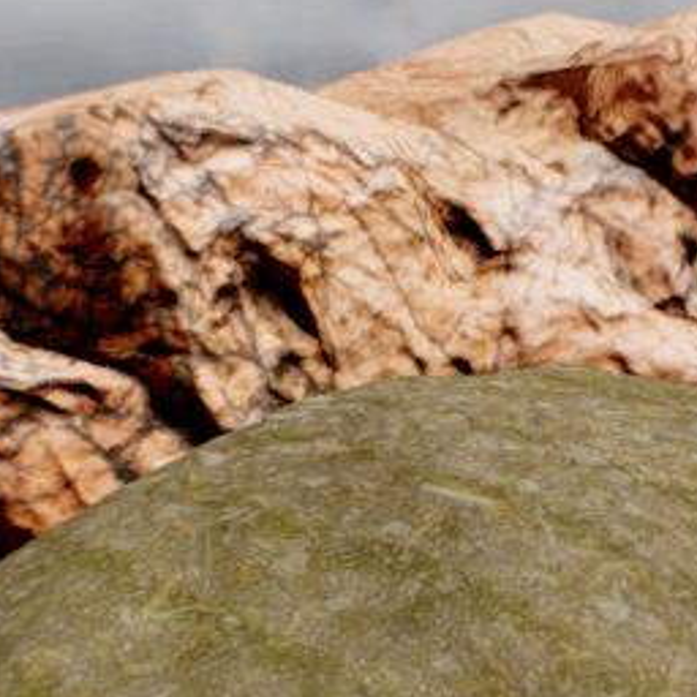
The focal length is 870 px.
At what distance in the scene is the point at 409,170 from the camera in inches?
1307

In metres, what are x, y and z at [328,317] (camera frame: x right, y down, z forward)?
(-0.52, -0.93, 28.94)

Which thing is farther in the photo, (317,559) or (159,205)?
(159,205)

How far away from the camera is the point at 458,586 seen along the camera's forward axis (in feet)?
52.9

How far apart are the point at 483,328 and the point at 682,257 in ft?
34.0

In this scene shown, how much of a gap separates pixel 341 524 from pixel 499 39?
36.7 metres

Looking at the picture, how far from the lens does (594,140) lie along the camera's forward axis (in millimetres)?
38372

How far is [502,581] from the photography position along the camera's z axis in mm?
16170

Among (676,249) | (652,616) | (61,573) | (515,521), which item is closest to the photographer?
(652,616)

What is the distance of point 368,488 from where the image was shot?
20.6 meters

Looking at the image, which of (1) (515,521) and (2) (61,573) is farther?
(2) (61,573)

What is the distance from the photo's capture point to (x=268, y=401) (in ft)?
88.9

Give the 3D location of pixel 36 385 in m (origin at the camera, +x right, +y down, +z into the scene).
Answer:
(-8.71, 1.16, 26.15)

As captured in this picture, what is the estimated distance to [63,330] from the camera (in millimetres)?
27814

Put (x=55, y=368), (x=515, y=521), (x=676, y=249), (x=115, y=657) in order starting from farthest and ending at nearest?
(x=676, y=249) → (x=55, y=368) → (x=515, y=521) → (x=115, y=657)

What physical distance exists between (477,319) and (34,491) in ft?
51.9

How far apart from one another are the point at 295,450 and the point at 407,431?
3.15 meters

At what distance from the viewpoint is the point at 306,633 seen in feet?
52.5

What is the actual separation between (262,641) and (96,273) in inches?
589

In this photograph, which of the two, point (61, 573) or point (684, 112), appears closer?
point (61, 573)

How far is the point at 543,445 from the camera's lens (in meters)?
21.5

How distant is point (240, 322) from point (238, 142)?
6341mm

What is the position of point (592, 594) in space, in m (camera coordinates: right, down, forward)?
(4.60, 4.64, 15.60)
